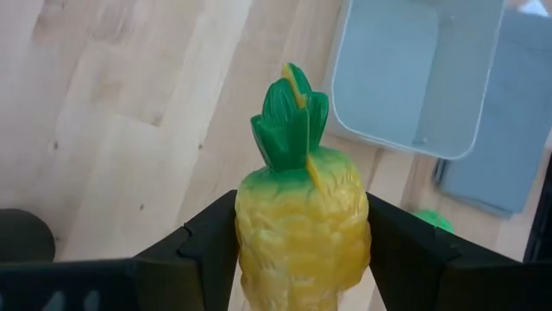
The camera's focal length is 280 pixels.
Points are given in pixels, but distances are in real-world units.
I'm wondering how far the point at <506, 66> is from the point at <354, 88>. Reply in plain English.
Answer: The distance separating the point at <354, 88> and the point at <506, 66> is roughly 0.198 m.
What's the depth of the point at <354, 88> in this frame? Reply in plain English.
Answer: The camera depth at the point at <354, 88> is 0.320 m.
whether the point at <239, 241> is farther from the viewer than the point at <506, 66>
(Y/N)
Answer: N.
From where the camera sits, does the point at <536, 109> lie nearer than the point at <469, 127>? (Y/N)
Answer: N.
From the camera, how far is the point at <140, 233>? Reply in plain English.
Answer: The camera sees the point at <140, 233> at a depth of 0.302 m.
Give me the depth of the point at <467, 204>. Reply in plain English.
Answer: The camera is separated from the point at <467, 204> by 0.344 m.
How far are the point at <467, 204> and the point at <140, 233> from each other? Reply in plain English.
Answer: The distance separating the point at <467, 204> and the point at <140, 233> is roughly 0.389 m.
